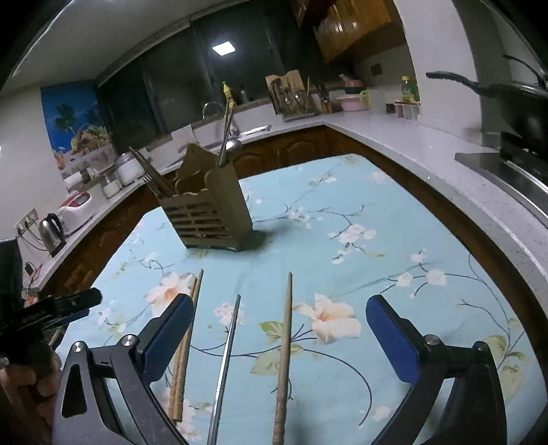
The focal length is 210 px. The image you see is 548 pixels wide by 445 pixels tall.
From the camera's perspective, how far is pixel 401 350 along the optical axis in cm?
6.5

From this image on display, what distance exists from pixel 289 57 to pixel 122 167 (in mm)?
1822

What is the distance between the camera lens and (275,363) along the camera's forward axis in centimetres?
17.8

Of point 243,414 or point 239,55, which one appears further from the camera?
point 239,55

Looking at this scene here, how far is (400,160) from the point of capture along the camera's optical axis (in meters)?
0.39

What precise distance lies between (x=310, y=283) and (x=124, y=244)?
0.60 metres

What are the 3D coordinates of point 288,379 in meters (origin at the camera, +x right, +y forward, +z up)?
(0.010, 0.160, -0.132)

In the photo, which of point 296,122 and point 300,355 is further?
point 296,122

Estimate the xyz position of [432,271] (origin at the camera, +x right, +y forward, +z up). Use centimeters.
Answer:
(18.5, 20.1, -4.4)

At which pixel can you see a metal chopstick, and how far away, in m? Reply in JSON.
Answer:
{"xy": [225, 363], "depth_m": 0.187}

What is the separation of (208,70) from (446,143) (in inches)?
80.12

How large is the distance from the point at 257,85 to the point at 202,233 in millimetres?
1803

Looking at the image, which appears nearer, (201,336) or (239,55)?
(201,336)

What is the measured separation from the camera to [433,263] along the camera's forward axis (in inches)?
8.28

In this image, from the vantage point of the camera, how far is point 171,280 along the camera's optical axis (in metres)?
0.33

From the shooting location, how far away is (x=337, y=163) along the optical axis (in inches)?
22.24

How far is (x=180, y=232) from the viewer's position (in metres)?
0.38

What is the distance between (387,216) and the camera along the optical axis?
0.31m

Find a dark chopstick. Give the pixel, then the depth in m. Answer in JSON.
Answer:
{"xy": [284, 353], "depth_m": 0.185}
